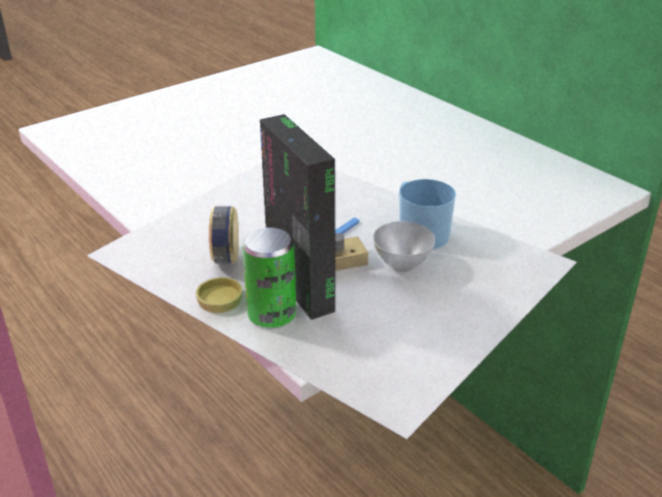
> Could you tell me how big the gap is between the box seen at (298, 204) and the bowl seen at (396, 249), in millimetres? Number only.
95
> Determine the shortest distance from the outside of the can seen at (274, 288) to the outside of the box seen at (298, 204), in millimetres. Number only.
9
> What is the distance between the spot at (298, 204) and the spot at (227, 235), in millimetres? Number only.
169
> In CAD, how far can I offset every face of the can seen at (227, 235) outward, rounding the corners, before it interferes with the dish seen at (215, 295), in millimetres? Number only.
31
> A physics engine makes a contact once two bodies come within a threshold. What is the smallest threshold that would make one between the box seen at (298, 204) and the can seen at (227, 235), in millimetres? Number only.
45
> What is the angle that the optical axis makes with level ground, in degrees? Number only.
34
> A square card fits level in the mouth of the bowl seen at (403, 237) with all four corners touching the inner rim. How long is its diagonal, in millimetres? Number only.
87
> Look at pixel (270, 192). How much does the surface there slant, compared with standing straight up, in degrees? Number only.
0
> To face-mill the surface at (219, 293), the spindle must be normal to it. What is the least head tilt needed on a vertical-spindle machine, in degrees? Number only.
0
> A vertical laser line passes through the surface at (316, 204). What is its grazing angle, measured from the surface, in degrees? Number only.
0
